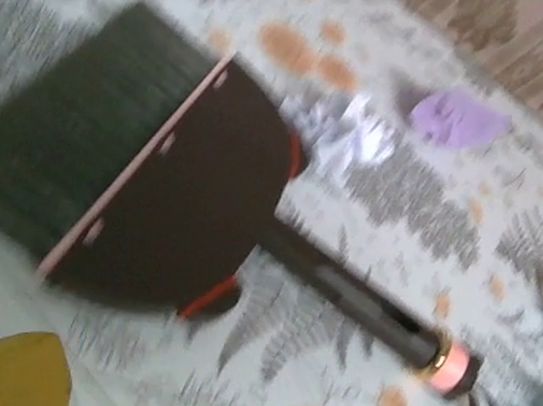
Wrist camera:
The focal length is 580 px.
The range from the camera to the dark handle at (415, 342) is 28.4cm.
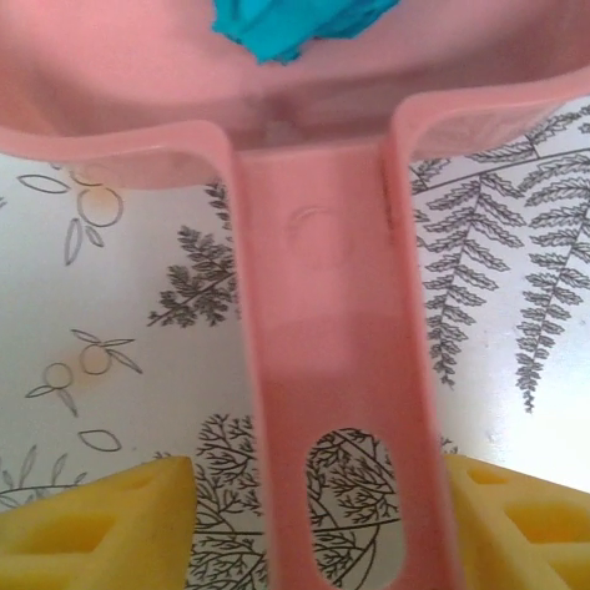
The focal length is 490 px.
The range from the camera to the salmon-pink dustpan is 10.7cm.
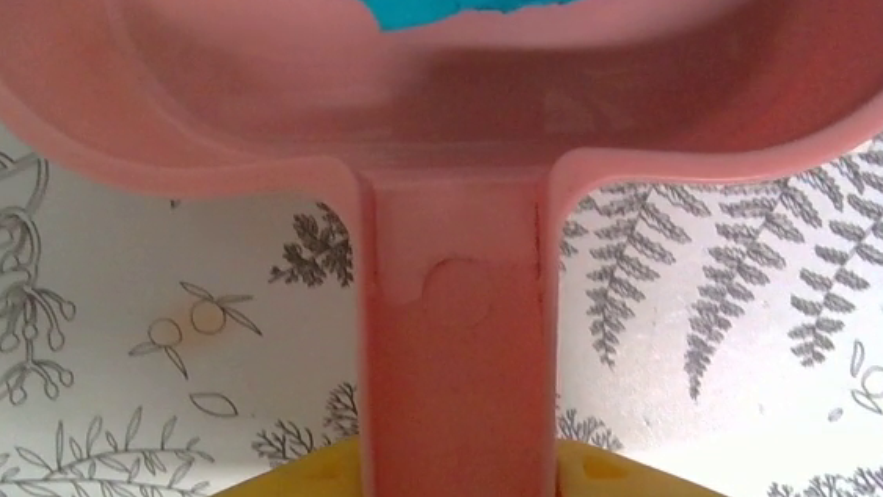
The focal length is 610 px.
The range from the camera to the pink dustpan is 11.5cm.
